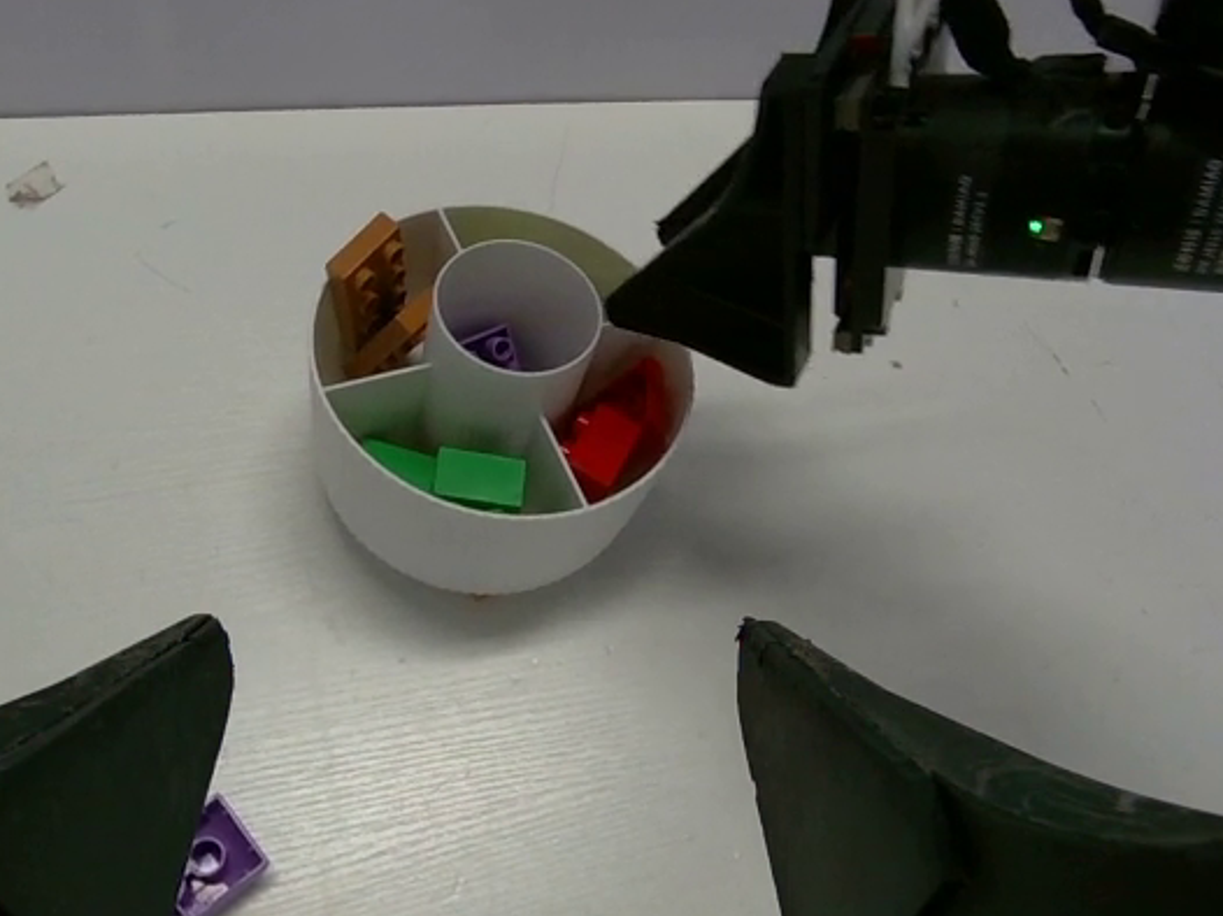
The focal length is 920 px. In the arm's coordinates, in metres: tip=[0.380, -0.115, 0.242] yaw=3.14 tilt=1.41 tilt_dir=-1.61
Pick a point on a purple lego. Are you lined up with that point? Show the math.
Purple lego: at (229, 863)
Going straight down, the gripper lands at: (380, 878)
Offset right in the picture ≈ -0.055 m
Offset up in the picture ≈ 0.001 m
Picture right, in the arm's axes = (cos(yaw), sin(yaw)) = (cos(3.14), sin(3.14)) = (-1.000, 0.002)
Picture up, in the arm's axes = (-sin(yaw), cos(yaw)) = (-0.002, -1.000)
Move = offset right × picture right + offset up × picture up = -0.055 × (-1.000, 0.002) + 0.001 × (-0.002, -1.000) = (0.055, -0.001) m
Goal = tip + move = (0.380, -0.115) + (0.055, -0.001) = (0.435, -0.116) m
Distance to move = √(0.055² + (-0.001)²) = 0.055 m
Lined up (within 0.02 m)? 0.055 ≥ 0.02, so no
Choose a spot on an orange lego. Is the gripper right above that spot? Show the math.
Orange lego: at (368, 270)
Going straight down, the gripper lands at: (380, 878)
Offset right in the picture ≈ -0.028 m
Offset up in the picture ≈ 0.198 m
Picture right, in the arm's axes = (cos(yaw), sin(yaw)) = (cos(3.14), sin(3.14)) = (-1.000, 0.002)
Picture up, in the arm's axes = (-sin(yaw), cos(yaw)) = (-0.002, -1.000)
Move = offset right × picture right + offset up × picture up = -0.028 × (-1.000, 0.002) + 0.198 × (-0.002, -1.000) = (0.028, -0.198) m
Goal = tip + move = (0.380, -0.115) + (0.028, -0.198) = (0.408, -0.313) m
Distance to move = √(0.028² + (-0.198)²) = 0.200 m
Lined up (within 0.02 m)? 0.200 ≥ 0.02, so no
